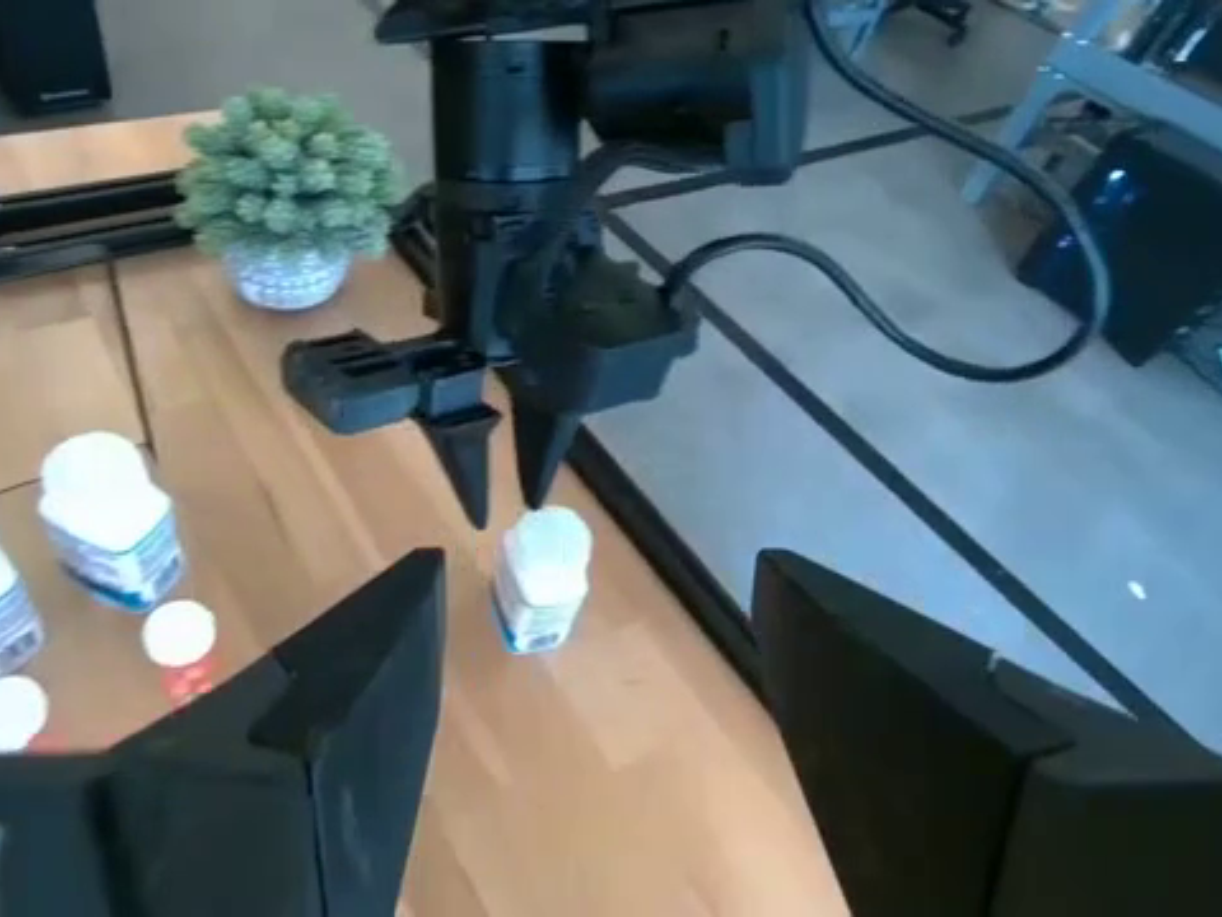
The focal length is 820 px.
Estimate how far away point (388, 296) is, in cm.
66.0
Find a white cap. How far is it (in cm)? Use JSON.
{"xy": [3, 709], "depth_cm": 29.9}
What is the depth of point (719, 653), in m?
0.50
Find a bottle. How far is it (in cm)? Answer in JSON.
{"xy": [105, 508], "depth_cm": 34.5}
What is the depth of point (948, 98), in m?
3.64
